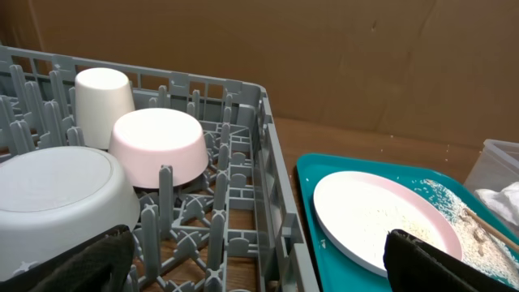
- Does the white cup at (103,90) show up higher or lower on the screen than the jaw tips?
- higher
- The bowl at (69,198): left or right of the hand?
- left
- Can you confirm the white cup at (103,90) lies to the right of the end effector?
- no
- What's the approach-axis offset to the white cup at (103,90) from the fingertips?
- 227 mm
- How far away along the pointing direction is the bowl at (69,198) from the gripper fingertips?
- 87 mm
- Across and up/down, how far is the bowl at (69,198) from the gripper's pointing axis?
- left 142 mm / down 49 mm
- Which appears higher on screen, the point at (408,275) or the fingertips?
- the fingertips
